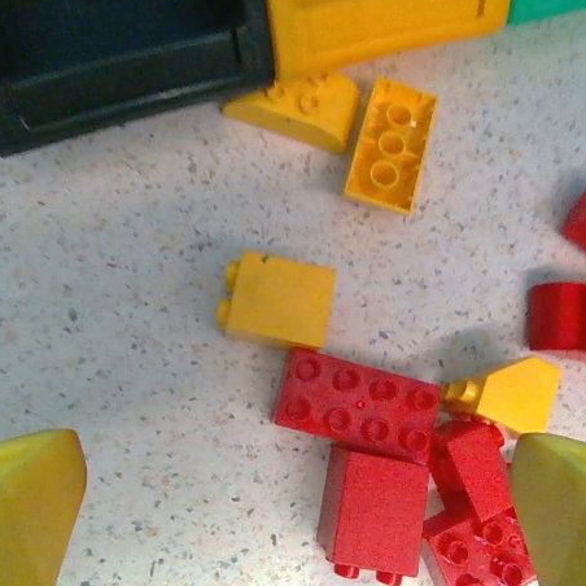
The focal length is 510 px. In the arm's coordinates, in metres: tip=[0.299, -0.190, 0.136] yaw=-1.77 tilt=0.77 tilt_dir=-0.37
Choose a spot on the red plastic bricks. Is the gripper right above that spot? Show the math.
Red plastic bricks: pixel (357, 406)
Going straight down, the gripper lands at: (248, 438)
Error right in the picture ≈ 0.041 m
Error up in the picture ≈ 0.013 m
Picture right, in the arm's axes = (cos(yaw), sin(yaw)) = (cos(-1.77), sin(-1.77)) = (-0.198, -0.980)
Picture up, in the arm's axes = (-sin(yaw), cos(yaw)) = (0.980, -0.198)
Move = error right × picture right + error up × picture up = 0.041 × (-0.198, -0.980) + 0.013 × (0.980, -0.198) = (0.005, -0.043) m
Target = tip + move = (0.299, -0.190) + (0.005, -0.043) = (0.304, -0.233) m
Length of the move = √(0.005² + (-0.043)²) = 0.043 m
Lined up (within 0.02 m)? 0.043 ≥ 0.02, so no
